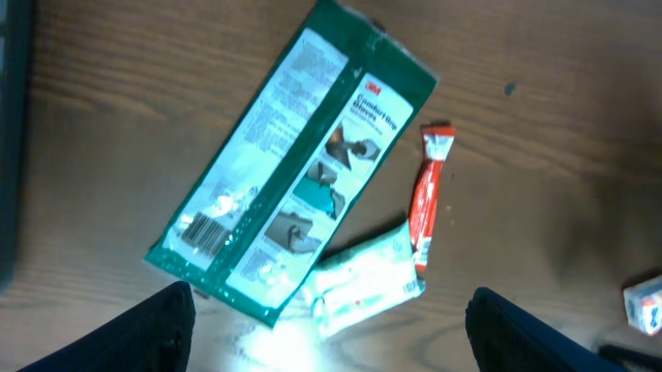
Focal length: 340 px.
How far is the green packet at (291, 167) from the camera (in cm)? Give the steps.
Actual size: about 29.9 cm
Edge pixels: (207, 292), (383, 32)
Apparent size = sqrt((383 - 207)^2 + (292 - 32)^2) = 314 px
Depth = focal length * actual size / apparent size = 340 * 29.9 / 314 = 32.4 cm
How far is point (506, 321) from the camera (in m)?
0.075
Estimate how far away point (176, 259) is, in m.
0.309
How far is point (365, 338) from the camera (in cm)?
36.8
